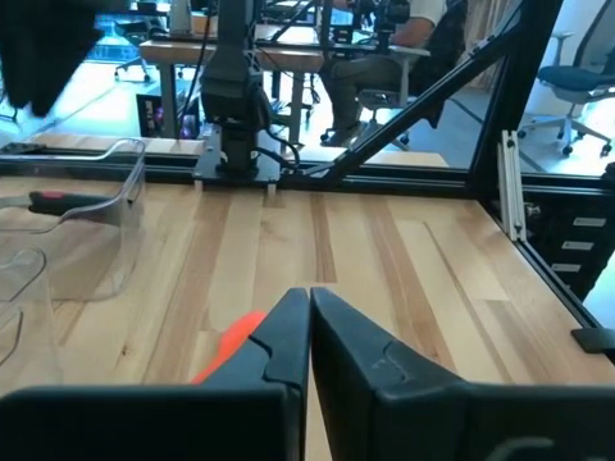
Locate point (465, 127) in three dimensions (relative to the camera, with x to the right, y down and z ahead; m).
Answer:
(1.347, -0.885, 3.687)

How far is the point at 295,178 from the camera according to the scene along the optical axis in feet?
2.025

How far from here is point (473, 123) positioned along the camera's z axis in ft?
12.394

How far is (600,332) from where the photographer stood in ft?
1.318

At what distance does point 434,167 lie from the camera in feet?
2.249

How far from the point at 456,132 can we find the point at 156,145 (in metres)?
3.242

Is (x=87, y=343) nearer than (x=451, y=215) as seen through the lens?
Yes

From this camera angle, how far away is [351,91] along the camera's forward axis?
2.639 meters

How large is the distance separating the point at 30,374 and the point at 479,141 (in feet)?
1.964

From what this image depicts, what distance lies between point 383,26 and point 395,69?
77.2 cm

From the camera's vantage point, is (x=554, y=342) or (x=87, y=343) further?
(x=554, y=342)

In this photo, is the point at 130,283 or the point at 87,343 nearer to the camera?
the point at 87,343

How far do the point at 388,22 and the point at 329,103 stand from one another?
1017 millimetres

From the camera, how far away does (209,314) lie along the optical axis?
15.08 inches

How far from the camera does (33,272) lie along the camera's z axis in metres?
0.252

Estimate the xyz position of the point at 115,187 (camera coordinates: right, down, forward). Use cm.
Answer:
(-27.9, -6.3, 58.3)

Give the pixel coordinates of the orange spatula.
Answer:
(233, 342)

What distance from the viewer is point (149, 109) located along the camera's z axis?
230.1cm
